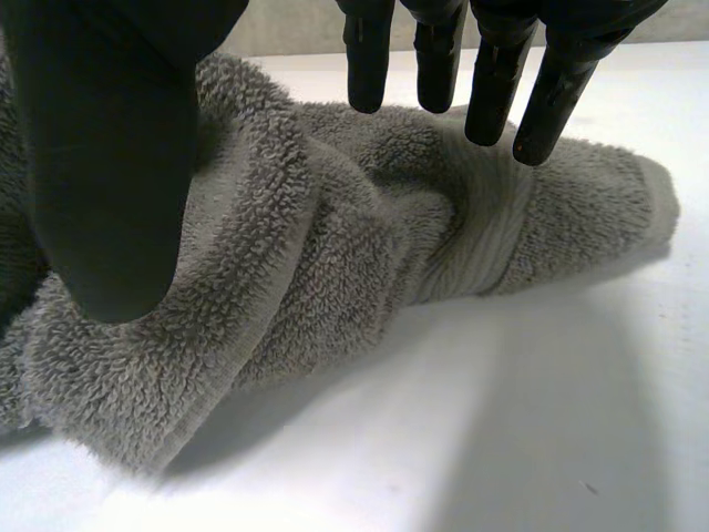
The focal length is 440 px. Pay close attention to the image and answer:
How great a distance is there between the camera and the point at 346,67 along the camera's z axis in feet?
2.42

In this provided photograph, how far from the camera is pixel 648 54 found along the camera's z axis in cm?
53.2

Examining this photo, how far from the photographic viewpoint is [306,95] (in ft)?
2.25

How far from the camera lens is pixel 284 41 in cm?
83.8

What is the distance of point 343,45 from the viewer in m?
0.78

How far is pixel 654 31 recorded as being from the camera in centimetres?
55.0

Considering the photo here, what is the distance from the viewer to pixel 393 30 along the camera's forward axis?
2.349 ft

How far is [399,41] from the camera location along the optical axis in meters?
0.72

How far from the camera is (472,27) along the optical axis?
656 mm
